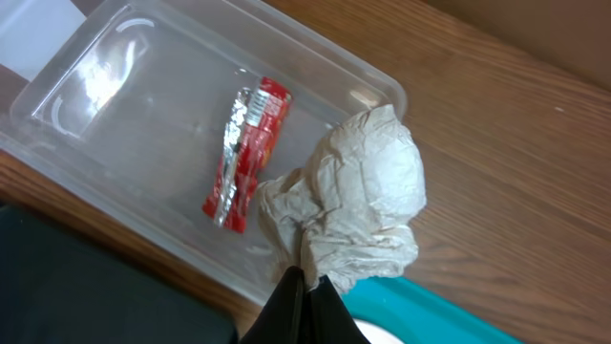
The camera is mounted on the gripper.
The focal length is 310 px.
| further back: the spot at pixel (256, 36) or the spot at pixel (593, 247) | the spot at pixel (593, 247) |
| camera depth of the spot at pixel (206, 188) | 30.3cm |
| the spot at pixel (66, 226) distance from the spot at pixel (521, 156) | 47.7cm |
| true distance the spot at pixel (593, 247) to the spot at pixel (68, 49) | 58.1cm |
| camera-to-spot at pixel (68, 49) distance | 30.6cm |
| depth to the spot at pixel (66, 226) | 29.2cm |
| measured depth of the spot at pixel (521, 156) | 34.3cm |
